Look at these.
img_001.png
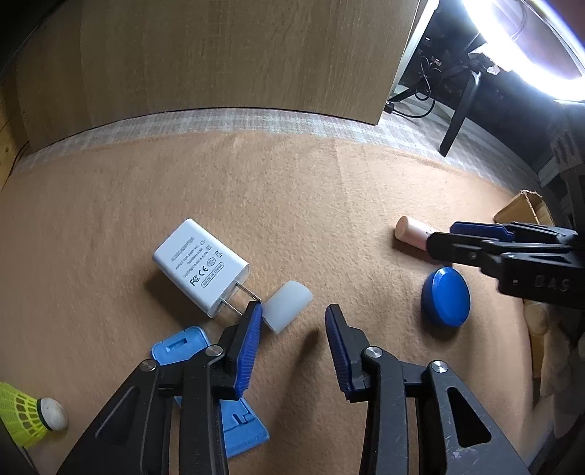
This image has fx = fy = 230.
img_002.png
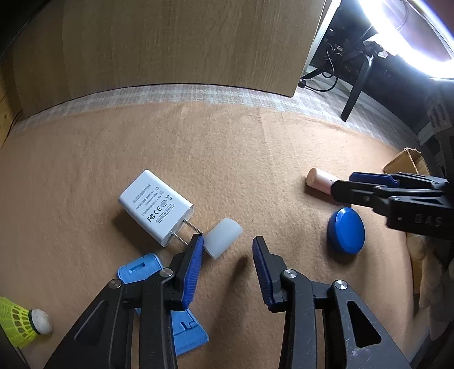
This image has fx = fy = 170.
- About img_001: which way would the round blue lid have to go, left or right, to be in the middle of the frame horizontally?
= left
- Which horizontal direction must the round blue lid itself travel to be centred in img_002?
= left
